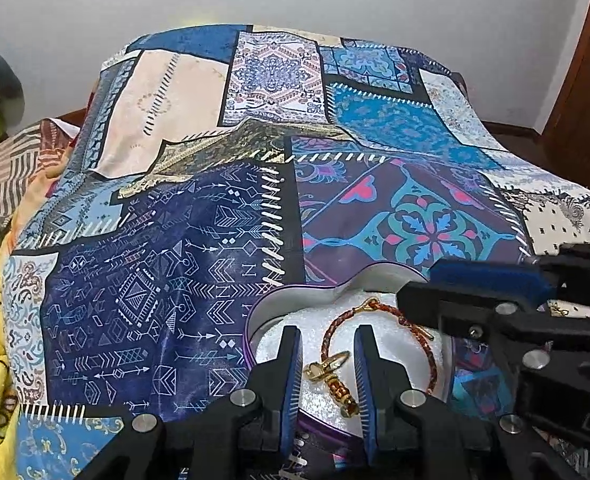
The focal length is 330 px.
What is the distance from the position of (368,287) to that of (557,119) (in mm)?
2218

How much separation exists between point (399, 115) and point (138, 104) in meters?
0.428

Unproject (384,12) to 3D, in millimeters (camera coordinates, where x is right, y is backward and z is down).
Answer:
(355, -1131, -998)

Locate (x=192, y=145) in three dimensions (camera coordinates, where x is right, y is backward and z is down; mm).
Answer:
(-132, -389, -120)

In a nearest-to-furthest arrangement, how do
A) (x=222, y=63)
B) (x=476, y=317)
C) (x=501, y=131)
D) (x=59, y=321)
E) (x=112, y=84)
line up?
(x=476, y=317)
(x=59, y=321)
(x=112, y=84)
(x=222, y=63)
(x=501, y=131)

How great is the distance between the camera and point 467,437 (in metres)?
0.060

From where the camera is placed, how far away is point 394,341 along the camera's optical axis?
0.474ft

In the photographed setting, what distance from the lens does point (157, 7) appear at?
954 mm

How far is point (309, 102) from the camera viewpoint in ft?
1.638

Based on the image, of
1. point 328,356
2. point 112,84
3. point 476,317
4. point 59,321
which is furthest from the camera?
point 112,84

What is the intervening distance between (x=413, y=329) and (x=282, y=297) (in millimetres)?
66

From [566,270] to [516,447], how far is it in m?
0.087

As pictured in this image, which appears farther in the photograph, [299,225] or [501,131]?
[501,131]

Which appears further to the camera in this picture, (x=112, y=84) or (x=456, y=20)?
(x=456, y=20)

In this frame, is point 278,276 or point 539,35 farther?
point 539,35

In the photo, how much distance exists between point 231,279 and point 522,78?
2.099 m

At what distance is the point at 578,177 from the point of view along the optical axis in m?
1.381

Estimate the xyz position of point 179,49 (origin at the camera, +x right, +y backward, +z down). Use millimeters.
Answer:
(-218, -492, -343)

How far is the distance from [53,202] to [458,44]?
171.9 cm

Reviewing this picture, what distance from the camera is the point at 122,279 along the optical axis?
0.185 metres

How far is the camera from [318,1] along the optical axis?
1.070m

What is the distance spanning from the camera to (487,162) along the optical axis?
0.427 meters

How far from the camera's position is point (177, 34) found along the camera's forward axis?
521 millimetres
